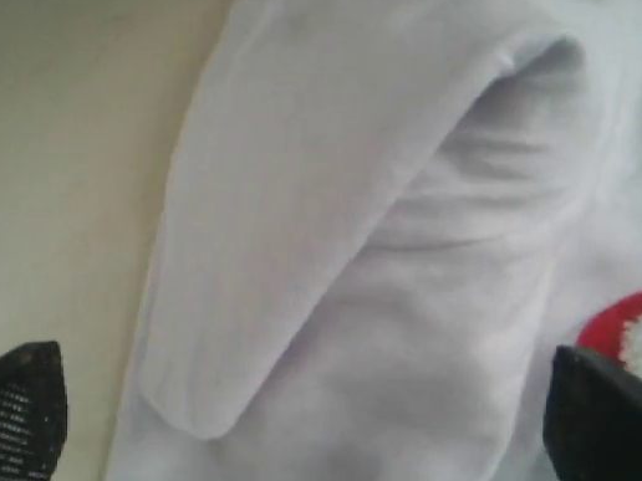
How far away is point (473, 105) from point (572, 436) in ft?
0.210

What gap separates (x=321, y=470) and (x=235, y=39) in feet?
0.442

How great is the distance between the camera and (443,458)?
146 millimetres

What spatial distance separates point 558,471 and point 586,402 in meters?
0.019

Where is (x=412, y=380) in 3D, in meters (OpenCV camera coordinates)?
(0.021, 0.033, 0.144)

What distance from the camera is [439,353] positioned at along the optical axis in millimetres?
138

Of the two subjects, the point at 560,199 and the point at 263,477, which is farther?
the point at 263,477

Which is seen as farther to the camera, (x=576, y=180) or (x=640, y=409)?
(x=576, y=180)

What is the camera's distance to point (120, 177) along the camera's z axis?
20.7cm

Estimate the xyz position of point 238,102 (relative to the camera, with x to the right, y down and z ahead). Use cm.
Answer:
(-2.6, -4.4, 19.4)

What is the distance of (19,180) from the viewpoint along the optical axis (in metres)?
0.216

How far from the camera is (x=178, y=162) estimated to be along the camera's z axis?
0.201 m

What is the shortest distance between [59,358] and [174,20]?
13.0 centimetres

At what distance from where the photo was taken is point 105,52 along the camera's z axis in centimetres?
21.1

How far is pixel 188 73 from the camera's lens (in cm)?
20.3

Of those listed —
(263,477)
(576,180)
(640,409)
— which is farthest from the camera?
(263,477)

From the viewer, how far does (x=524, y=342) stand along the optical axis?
139mm

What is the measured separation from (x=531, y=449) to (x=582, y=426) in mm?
50

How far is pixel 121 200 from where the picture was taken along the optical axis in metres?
0.206

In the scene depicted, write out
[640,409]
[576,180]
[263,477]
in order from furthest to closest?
[263,477] → [576,180] → [640,409]

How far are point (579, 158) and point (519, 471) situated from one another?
0.261 feet

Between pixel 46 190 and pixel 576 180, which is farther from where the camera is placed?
pixel 46 190

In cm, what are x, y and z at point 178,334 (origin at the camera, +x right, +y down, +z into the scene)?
(-4.4, 2.9, 18.9)
